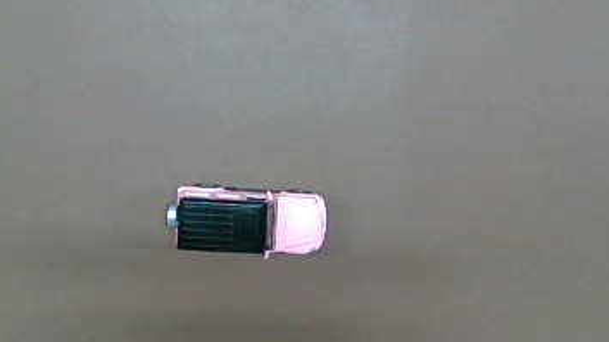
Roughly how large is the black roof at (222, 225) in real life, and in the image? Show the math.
Real size: about 7.1 cm
Opposite edges: (177, 224), (265, 227)
Size in pixels = sqrt((265 - 177)^2 + (227 - 224)^2) = 88 px
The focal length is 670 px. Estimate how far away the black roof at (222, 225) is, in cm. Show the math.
Depth = focal length * real size / size in pixels = 670 * 7.1 / 88 = 54.1 cm
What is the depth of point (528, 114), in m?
0.587
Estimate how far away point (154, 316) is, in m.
0.585
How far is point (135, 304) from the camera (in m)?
0.584
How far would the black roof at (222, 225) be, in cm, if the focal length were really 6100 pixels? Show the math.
Depth = focal length * real size / size in pixels = 6100 * 7.1 / 88 = 492.2 cm
